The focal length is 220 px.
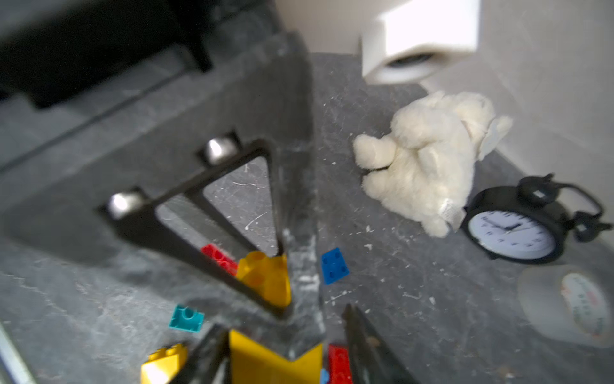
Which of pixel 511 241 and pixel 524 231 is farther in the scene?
pixel 511 241

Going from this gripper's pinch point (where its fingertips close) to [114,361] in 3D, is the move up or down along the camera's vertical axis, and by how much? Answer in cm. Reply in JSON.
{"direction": "down", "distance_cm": 11.4}

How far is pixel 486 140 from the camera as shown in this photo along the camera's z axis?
30.9 cm

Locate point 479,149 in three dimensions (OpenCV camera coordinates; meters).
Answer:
(0.266, -0.058, 0.310)

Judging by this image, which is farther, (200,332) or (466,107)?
(466,107)

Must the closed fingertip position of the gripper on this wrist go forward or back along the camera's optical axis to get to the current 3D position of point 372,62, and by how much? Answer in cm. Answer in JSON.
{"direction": "back", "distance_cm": 2.9}

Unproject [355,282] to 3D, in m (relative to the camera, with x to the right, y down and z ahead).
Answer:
(0.082, 0.115, 0.294)

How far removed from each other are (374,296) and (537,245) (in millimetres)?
229

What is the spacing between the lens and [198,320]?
0.760 feet

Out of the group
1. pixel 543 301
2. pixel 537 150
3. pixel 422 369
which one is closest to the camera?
pixel 422 369

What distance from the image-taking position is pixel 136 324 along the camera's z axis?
0.237 meters

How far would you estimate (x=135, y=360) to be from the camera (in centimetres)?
22.6

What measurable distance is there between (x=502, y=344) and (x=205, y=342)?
0.427m

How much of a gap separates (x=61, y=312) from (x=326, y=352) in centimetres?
29.6

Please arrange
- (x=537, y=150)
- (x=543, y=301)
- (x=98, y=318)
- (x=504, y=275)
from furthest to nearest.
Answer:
(x=537, y=150) → (x=504, y=275) → (x=543, y=301) → (x=98, y=318)

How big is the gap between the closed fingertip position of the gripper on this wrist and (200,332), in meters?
0.209

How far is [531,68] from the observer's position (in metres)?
0.359

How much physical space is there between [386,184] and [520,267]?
27.0 centimetres

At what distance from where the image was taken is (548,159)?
0.409 metres

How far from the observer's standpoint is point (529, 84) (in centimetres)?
37.1

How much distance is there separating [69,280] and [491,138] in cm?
57.1

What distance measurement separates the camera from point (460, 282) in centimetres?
32.4

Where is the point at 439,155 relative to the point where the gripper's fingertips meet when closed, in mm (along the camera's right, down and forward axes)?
(165, -91, 151)

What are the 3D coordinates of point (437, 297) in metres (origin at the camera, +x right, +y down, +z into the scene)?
(0.205, 0.141, 0.309)

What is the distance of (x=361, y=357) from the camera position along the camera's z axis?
0.230ft

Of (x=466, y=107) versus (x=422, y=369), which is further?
(x=466, y=107)

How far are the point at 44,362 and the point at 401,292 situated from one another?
410 mm
